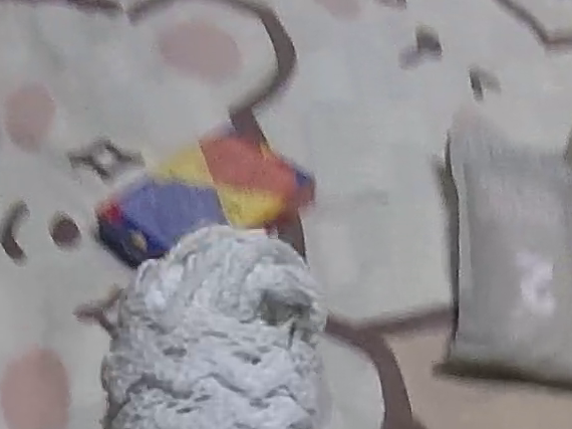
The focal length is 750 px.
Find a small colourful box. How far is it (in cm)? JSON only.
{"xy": [233, 181], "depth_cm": 35.7}
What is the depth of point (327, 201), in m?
0.370
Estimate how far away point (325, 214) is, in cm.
36.5
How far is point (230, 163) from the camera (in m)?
0.366
